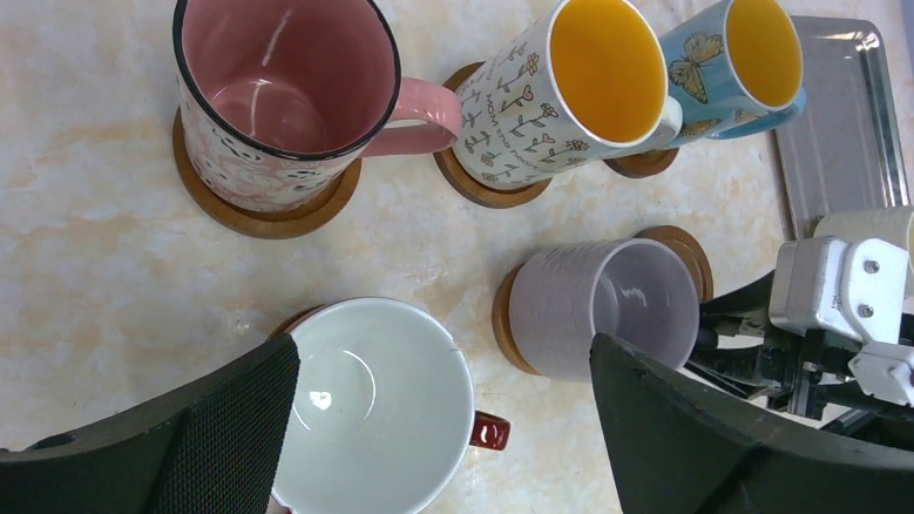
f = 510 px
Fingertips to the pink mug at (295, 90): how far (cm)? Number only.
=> 22.1
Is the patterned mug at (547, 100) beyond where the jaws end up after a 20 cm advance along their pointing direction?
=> No.
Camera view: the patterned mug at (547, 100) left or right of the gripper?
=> right
